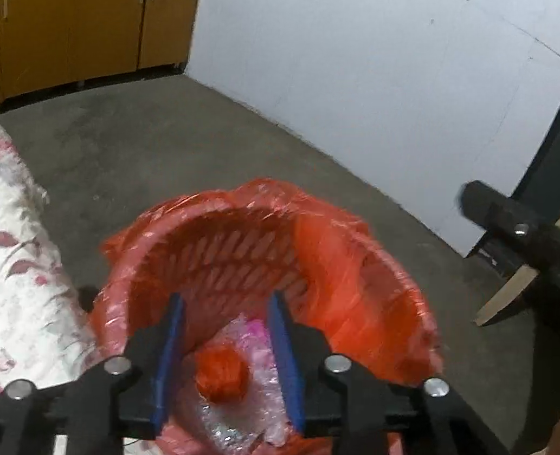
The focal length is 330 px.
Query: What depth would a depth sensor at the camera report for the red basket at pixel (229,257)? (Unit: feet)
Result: 1.2
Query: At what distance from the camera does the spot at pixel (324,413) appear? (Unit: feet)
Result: 0.2
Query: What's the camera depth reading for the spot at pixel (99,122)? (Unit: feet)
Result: 4.2
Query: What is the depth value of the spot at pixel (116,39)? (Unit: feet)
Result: 4.6
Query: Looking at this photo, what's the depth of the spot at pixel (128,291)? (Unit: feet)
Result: 0.7
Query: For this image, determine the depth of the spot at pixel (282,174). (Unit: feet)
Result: 4.4
